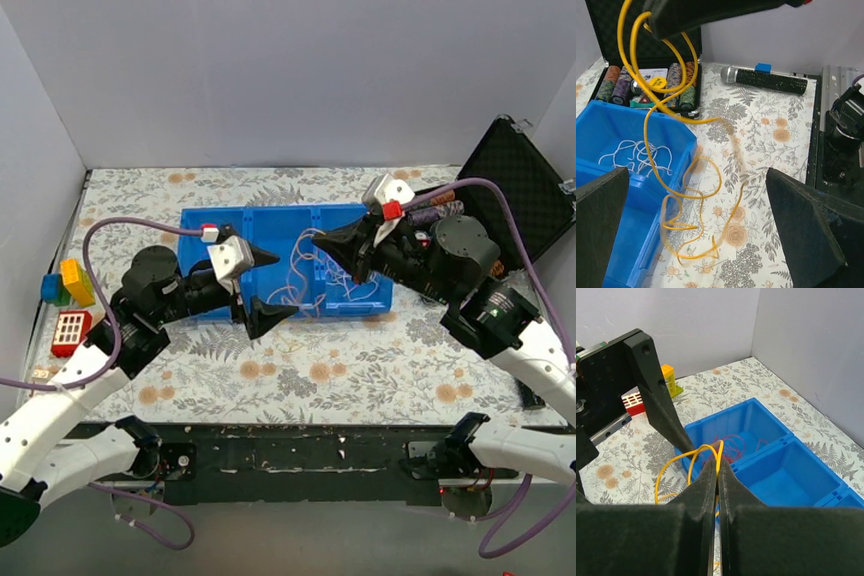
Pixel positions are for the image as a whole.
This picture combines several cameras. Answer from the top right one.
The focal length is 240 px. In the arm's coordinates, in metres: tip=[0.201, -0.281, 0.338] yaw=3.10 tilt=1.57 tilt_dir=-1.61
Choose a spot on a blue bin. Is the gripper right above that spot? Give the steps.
Blue bin: pixel (584, 128)
Where the gripper would land: (711, 276)
Gap right in the picture ≈ -0.256 m
Gap up in the picture ≈ 0.255 m
Picture right, in the arm's axes = (cos(yaw), sin(yaw)) = (cos(3.10), sin(3.10)) = (-0.999, 0.042)
Picture up, in the arm's axes = (-sin(yaw), cos(yaw)) = (-0.042, -0.999)
Move = gap right × picture right + gap up × picture up = -0.256 × (-0.999, 0.042) + 0.255 × (-0.042, -0.999) = (0.245, -0.265) m
Target = tip + move = (0.201, -0.281) + (0.245, -0.265) = (0.446, -0.546) m
Distance to move = √(0.245² + (-0.265)²) = 0.361 m
Lined up (within 0.02 m)? 0.361 ≥ 0.02, so no
